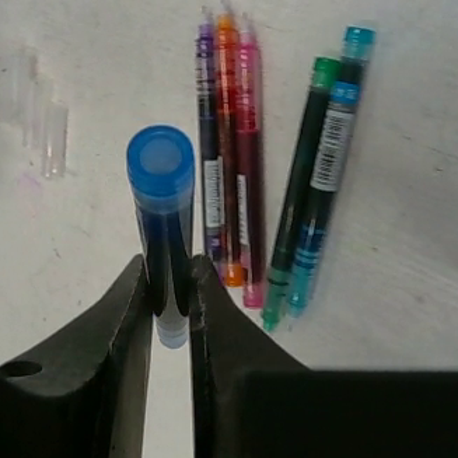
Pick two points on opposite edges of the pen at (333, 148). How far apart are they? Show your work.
True size ≈ 11.4 cm
Endpoints: (295, 315), (361, 28)
Size in pixels = sqrt((361 - 295)^2 + (315 - 28)^2) = 294 px
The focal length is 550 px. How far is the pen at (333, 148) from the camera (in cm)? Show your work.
Distance from the camera = focal length * true size / size in pixels = 550 * 11.4 / 294 = 21.3 cm
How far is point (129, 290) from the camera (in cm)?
11.4
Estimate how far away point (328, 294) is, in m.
0.223
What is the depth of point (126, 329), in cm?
9.3
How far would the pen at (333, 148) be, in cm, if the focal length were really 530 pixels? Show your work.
Distance from the camera = focal length * true size / size in pixels = 530 * 11.4 / 294 = 20.6 cm
